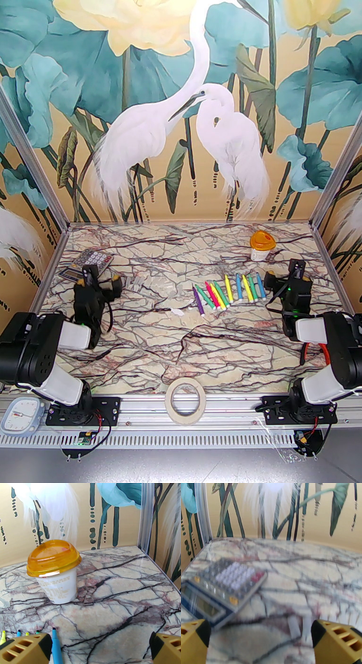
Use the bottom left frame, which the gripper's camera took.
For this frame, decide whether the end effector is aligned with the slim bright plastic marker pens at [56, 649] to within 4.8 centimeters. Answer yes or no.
No
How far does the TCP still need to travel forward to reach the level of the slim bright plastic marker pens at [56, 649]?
About 1.9 centimeters
